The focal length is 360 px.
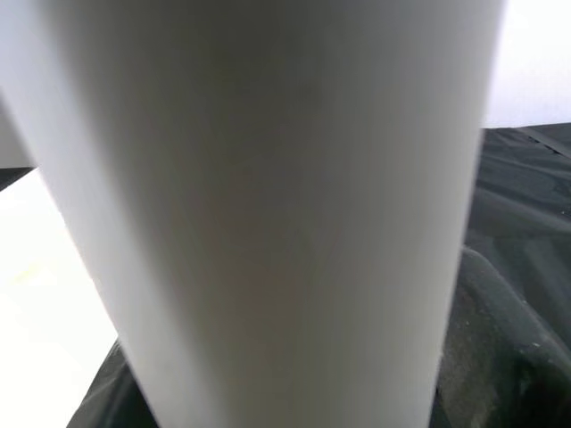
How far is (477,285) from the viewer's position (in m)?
0.06

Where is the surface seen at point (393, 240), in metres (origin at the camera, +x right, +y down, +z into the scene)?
(0.014, 0.004, 0.047)

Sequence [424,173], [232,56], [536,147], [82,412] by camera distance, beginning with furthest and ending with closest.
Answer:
1. [536,147]
2. [424,173]
3. [82,412]
4. [232,56]

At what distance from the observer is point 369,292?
47mm

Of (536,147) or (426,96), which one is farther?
(536,147)

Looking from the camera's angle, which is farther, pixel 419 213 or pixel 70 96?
pixel 419 213

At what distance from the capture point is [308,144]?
0.130 feet

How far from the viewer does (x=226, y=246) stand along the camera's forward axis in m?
0.04

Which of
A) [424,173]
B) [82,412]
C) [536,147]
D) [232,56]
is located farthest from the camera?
[536,147]

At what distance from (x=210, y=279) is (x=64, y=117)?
2.6 cm

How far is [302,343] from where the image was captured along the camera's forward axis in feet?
0.16

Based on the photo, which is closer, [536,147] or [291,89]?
[291,89]

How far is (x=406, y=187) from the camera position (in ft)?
0.16

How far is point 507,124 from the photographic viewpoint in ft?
1.71

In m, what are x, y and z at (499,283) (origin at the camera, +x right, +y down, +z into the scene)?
(0.038, 0.013, 0.065)

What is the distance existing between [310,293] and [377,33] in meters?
0.03

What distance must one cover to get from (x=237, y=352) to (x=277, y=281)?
12 millimetres

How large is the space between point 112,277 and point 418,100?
0.05 m

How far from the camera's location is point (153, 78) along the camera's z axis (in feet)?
0.12

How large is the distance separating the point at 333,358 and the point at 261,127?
3.2cm

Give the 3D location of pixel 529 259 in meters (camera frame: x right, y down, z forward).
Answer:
(0.198, 0.041, 0.292)

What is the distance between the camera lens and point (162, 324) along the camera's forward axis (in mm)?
48
